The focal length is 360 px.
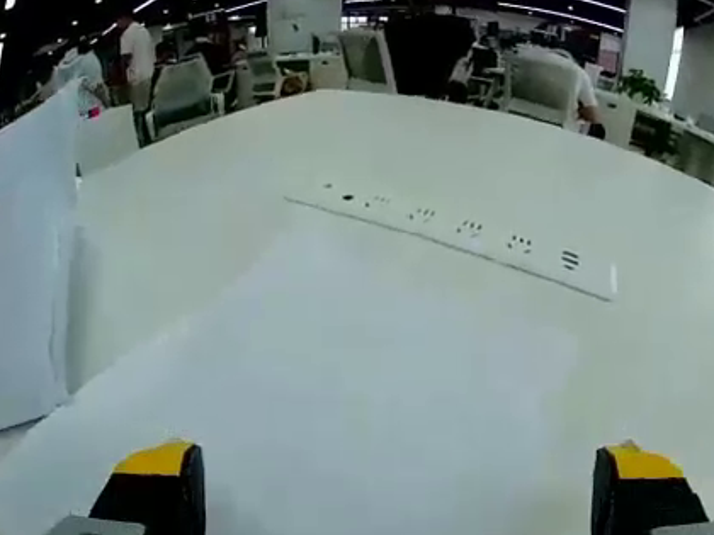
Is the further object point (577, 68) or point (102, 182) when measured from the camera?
point (577, 68)

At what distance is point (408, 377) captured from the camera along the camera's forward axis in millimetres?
166

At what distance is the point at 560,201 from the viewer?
13.03 inches

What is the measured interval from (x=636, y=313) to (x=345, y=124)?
513mm

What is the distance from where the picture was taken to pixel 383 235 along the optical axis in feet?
0.898

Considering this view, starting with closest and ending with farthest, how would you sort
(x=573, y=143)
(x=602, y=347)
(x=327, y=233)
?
(x=602, y=347), (x=327, y=233), (x=573, y=143)

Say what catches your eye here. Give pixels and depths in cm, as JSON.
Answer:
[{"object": "white power strip", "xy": [449, 228], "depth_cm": 28.0}, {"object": "table", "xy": [704, 321], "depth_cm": 17.6}]

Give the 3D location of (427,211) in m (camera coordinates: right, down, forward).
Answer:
(0.061, -0.049, 0.305)

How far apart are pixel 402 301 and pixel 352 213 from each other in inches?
4.68

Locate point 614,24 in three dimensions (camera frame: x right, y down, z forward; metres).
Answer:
(3.748, -3.904, 3.454)

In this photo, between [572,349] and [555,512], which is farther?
[572,349]

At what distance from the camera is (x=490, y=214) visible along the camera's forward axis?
299 mm

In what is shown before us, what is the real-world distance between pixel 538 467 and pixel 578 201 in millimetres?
314

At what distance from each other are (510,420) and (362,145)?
0.409 metres

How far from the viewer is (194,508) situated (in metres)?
0.078

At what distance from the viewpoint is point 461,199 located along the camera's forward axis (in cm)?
32.6

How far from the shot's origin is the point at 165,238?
0.288 metres

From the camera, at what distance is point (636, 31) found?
2.975 metres
